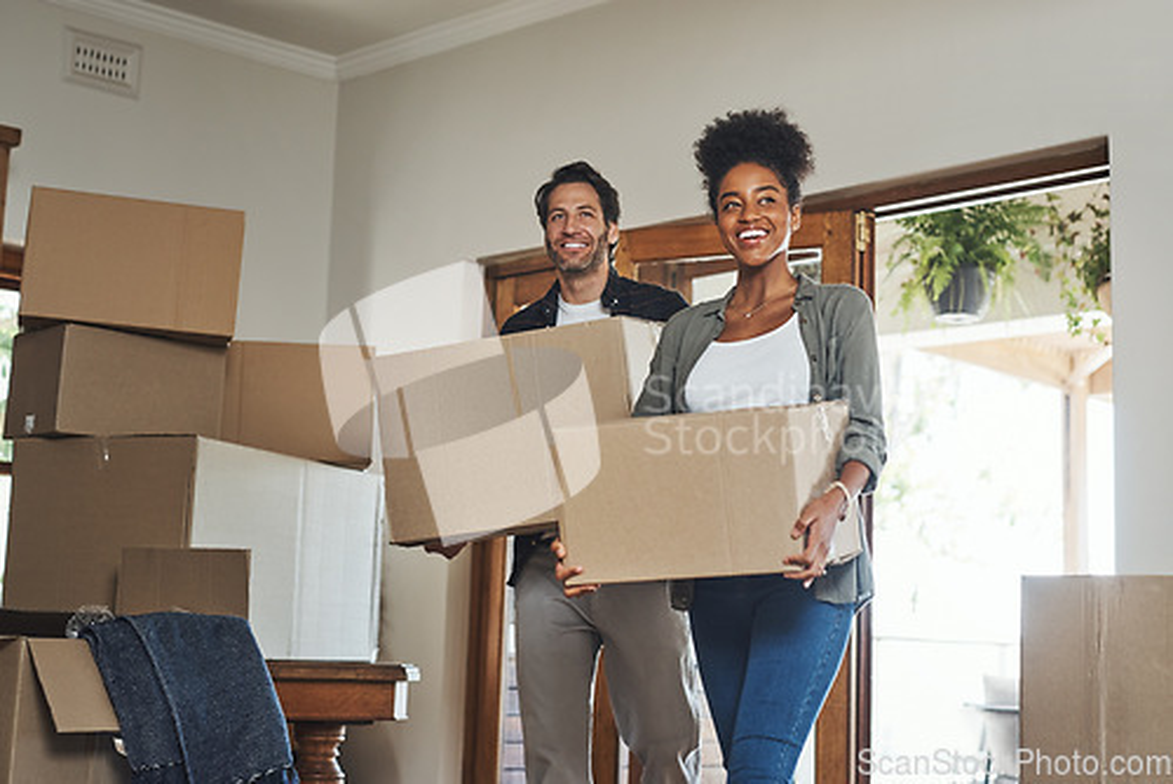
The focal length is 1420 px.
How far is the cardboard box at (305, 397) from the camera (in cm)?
313.5
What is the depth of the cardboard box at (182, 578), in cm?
226.2
